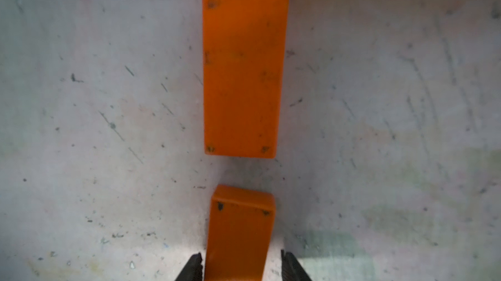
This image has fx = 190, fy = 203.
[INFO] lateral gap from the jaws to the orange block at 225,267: 6 mm to the left
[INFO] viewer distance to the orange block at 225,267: 82 mm
